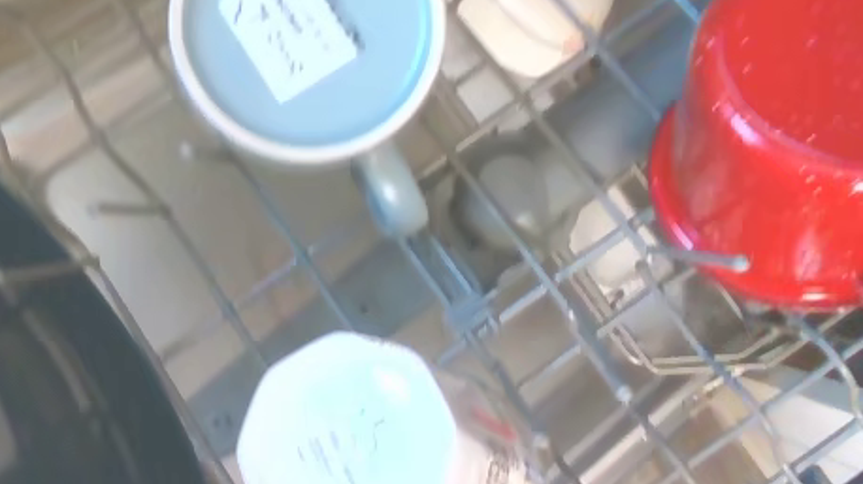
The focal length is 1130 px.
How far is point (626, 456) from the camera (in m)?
0.736
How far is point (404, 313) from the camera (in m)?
0.421
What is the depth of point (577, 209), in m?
0.398
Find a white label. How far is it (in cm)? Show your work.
Position in the image: (293, 38)
Edges: (246, 54), (326, 4)
Apparent span = √((326 - 246)² + (54 - 4)²) = 94 px
Physical span ≈ 2.6 cm
Distance = focal length · physical span / apparent span = 1130 · 2.6 / 94 = 31.3 cm
